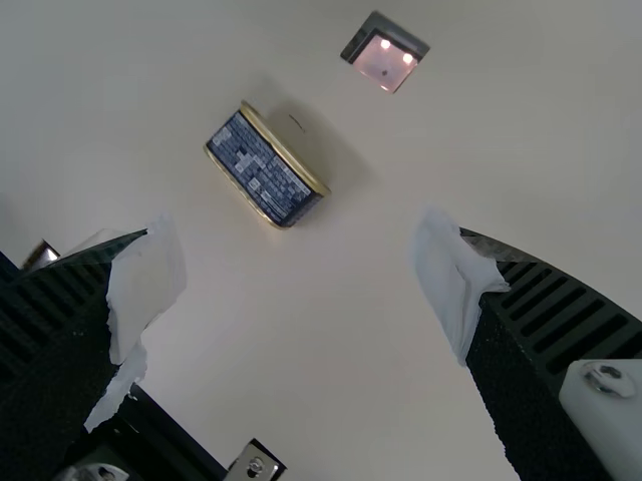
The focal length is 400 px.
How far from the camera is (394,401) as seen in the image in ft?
1.085

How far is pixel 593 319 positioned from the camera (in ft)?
0.246

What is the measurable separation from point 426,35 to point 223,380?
353 millimetres

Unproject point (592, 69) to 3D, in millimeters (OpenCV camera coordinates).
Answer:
(218, -138, 314)

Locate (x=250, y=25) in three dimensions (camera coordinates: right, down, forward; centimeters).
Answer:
(-6.6, -19.8, 36.0)

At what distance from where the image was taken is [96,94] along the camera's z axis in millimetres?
381

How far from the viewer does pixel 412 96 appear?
33.6 centimetres

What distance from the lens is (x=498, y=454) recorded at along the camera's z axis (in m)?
0.316

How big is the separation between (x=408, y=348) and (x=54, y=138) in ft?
1.289

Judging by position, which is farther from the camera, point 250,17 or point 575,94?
point 250,17

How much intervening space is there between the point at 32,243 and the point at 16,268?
31 millimetres

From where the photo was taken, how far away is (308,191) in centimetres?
29.8

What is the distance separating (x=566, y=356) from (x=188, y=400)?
0.358 meters

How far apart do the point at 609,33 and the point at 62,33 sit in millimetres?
496

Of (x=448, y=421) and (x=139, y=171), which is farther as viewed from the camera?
(x=139, y=171)

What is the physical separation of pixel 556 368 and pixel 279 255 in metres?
0.292

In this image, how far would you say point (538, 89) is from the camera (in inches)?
12.60

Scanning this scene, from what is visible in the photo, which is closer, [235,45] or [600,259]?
[600,259]

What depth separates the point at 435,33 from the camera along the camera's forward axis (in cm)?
33.5

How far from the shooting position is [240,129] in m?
0.303

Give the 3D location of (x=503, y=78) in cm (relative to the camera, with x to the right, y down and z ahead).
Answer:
(15.1, -13.4, 32.5)
